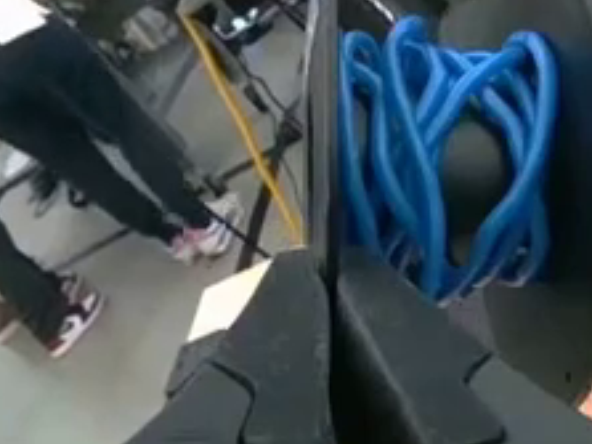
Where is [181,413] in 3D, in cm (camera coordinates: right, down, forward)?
(-0.8, 1.4, 6.4)

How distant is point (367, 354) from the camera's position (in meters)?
0.080

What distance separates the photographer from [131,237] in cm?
330.2

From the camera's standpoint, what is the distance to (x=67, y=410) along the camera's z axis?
267.4 cm

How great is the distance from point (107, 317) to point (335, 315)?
2.982m

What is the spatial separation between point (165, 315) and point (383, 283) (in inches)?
104.49

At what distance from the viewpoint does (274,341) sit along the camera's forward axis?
3.03 inches

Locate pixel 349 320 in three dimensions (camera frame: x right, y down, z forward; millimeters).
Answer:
(5, 9, 84)

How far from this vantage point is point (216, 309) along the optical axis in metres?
0.923

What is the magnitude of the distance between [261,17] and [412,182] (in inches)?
36.66

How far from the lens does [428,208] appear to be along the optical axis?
12.6cm

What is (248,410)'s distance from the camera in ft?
0.212

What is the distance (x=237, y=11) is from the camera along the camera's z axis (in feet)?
3.333

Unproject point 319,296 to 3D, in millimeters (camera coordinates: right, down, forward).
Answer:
(2, 7, 87)

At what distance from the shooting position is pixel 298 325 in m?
0.080
